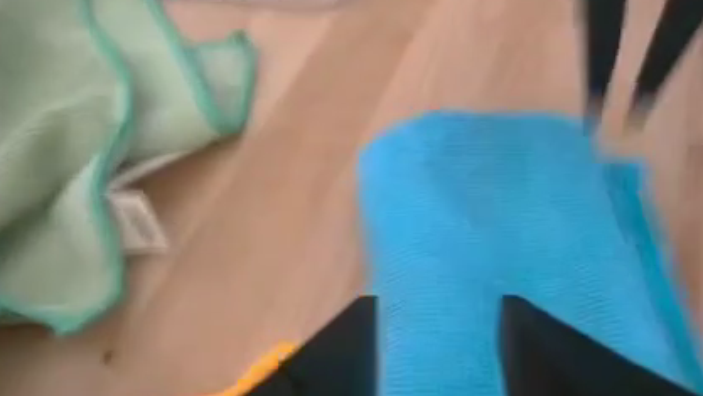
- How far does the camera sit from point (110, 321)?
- 8.2 inches.
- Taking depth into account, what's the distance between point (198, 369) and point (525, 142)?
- 5.8 inches.
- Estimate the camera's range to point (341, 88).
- 10.8 inches.
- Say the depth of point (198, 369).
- 7.6 inches.
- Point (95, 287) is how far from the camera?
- 8.1 inches.
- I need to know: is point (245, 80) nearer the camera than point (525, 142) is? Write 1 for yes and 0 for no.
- 0
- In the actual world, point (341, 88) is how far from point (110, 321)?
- 5.8 inches.
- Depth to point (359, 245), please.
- 8.5 inches.
